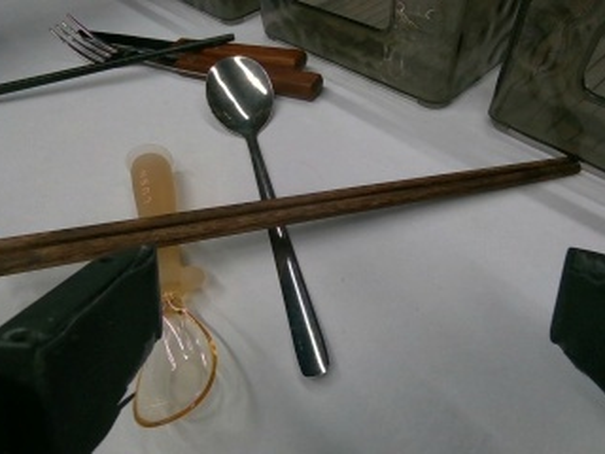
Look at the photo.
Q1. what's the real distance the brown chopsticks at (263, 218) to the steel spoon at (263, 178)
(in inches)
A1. Roughly 1.5 inches.

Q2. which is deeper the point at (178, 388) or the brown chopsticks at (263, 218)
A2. The brown chopsticks at (263, 218).

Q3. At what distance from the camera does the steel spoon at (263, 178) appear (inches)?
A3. Roughly 7.5 inches.

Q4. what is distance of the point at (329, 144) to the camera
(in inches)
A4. Roughly 8.1 inches.

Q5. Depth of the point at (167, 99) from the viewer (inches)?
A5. Roughly 9.8 inches.

